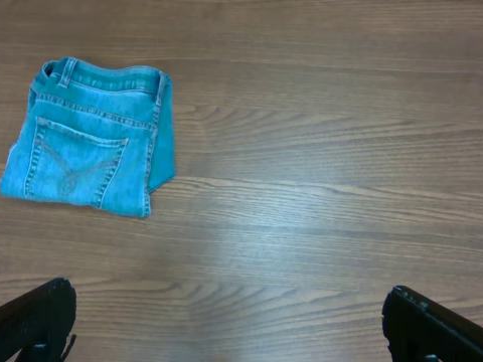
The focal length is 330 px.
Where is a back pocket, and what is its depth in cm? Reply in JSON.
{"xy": [74, 157], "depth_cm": 48.0}
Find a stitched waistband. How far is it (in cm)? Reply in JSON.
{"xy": [140, 78], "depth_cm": 48.4}
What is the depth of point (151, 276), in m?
0.484
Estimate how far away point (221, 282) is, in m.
0.486
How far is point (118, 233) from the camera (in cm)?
49.7
